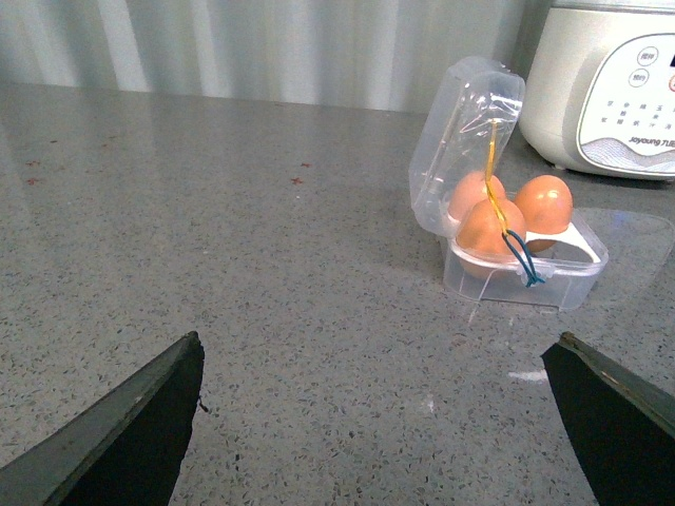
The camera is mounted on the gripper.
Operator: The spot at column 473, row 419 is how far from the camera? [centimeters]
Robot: approx. 20.1cm
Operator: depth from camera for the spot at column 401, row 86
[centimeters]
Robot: approx. 70.9cm
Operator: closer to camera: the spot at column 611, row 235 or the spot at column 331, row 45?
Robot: the spot at column 611, row 235
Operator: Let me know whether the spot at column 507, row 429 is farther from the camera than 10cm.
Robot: yes
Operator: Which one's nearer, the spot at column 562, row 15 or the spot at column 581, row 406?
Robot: the spot at column 581, row 406
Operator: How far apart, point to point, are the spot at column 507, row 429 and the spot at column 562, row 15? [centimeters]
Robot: approx. 46.7cm
